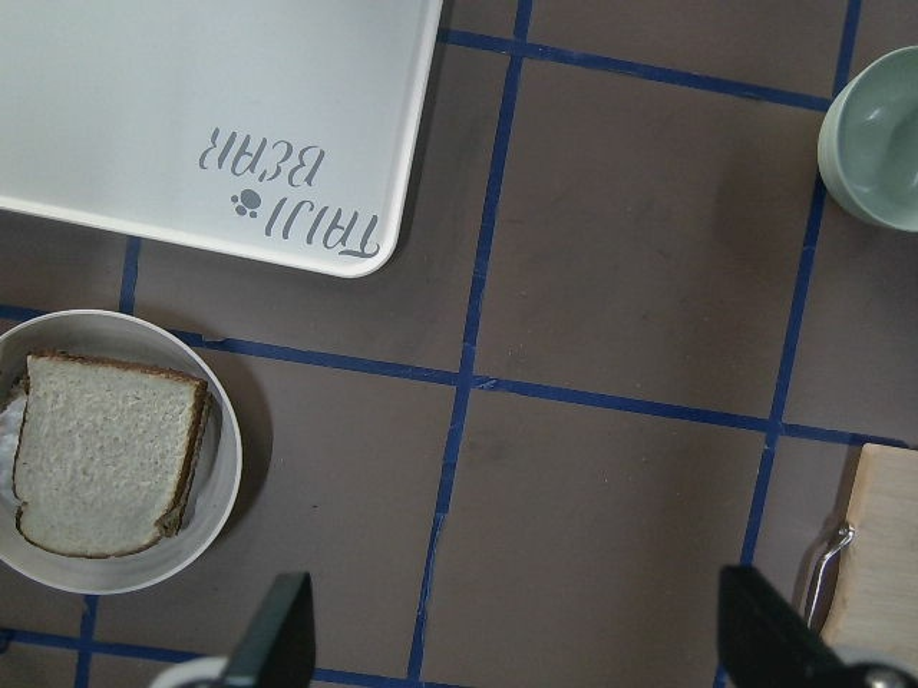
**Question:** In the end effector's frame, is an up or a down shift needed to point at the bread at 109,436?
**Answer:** down

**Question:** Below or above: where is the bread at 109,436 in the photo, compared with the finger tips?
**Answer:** above

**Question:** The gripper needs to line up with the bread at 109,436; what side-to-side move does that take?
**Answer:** 24.9 cm to the left

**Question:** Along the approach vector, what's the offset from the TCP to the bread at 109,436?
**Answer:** approx. 28.4 cm

